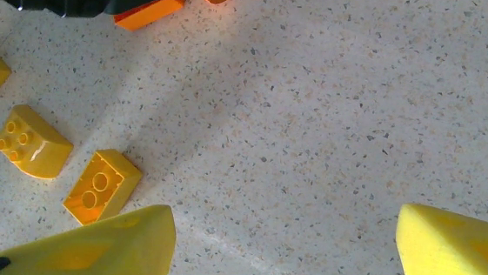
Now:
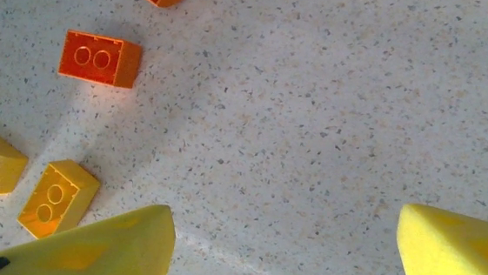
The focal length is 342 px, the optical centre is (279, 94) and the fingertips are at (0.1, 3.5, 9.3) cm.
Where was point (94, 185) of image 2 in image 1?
[136, 176]
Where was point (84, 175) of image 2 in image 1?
[128, 165]
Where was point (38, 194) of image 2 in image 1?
[84, 181]
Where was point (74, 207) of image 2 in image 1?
[118, 196]
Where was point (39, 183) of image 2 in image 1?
[85, 170]
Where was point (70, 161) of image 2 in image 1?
[114, 150]
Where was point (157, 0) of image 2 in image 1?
out of view
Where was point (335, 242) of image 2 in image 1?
[377, 247]
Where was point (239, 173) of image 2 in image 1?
[282, 172]
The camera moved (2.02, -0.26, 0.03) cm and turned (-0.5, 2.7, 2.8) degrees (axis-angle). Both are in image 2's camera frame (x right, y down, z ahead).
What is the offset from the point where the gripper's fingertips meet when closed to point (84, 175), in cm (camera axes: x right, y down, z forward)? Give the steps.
Same point in image 1: (128, 165)
Lens distortion: small
With the camera's turn undone = (128, 165) rotated by (0.5, -2.7, -2.8) degrees = (112, 171)
Disparity in x = 112 - 84 = 28 px
Pixels from centre = 112 - 279 = -167 px
Depth = (focal length × move right - pixels from centre × move ahead) / disparity = (342 × 2.02 - (-167) × 0.03) / 28 = (690.84 - (-5.01)) / 28 = 695.85 / 28 = 24.9 cm
Right of the camera ≈ -14.4 cm
Down from the camera ≈ 5.9 cm
From the fingertips = (right, down, depth) - fingertips = (-14.4, 5.9, 24.9) - (0.1, 3.5, 9.3) = (-14.5, 2.4, 15.6) cm
Between the fingers? no
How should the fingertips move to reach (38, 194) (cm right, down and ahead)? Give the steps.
Same point in image 1: (84, 181)
Lens distortion: small
With the camera's turn undone = (84, 181) rotated by (0.5, -2.7, -2.8) degrees = (67, 190)
Disparity in x = 67 - 38 = 29 px
Pixels from centre = 67 - 279 = -212 px
Depth = (focal length × move right - pixels from centre × move ahead) / disparity = (342 × 2.02 - (-212) × 0.03) / 29 = (690.84 - (-6.36)) / 29 = 697.2 / 29 = 24.0 cm
Right of the camera ≈ -17.2 cm
Down from the camera ≈ 7.1 cm
From the fingertips = (right, down, depth) - fingertips = (-17.2, 7.1, 24.0) - (0.1, 3.5, 9.3) = (-17.3, 3.6, 14.7) cm
Between the fingers? no
